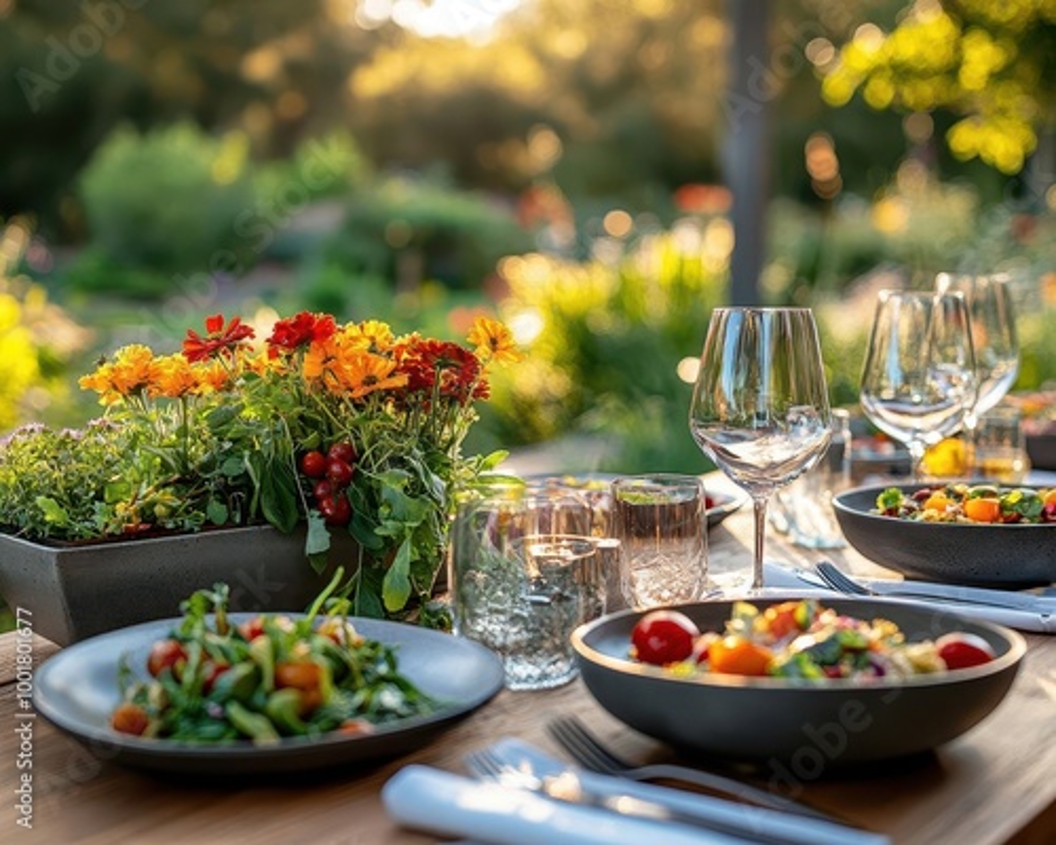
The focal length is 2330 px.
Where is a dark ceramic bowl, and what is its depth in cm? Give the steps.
Location: (797, 706)
Opposite edges: (590, 689), (1004, 693)
Size in the image = √((1004 - 590)² + (693 - 689)²) = 414 px
Real size ≈ 20.6 cm
Distance from the camera = focal length · real size / size in the image = 2330 · 20.6 / 414 = 115.9 cm
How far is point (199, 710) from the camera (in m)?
1.177
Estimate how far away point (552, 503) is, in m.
1.364
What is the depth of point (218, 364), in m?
1.506
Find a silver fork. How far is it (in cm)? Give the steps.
Location: (651, 772)
Opposite edges: (550, 734), (839, 822)
Size in the image = √((839 - 550)² + (822 - 734)²) = 302 px
Real size ≈ 15.5 cm
Distance from the camera = focal length · real size / size in the image = 2330 · 15.5 / 302 = 119.6 cm
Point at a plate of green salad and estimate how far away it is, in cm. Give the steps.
Location: (262, 691)
Opposite edges: (34, 696), (499, 683)
Size in the image = √((499 - 34)² + (696 - 683)²) = 465 px
Real size ≈ 23.8 cm
Distance from the camera = focal length · real size / size in the image = 2330 · 23.8 / 465 = 119.3 cm
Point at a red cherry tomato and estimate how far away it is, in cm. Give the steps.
Location: (664, 636)
Opposite edges: (632, 643), (700, 632)
Size in the image = √((700 - 632)² + (643 - 632)²) = 69 px
Real size ≈ 3.7 cm
Distance from the camera = focal length · real size / size in the image = 2330 · 3.7 / 69 = 124.9 cm
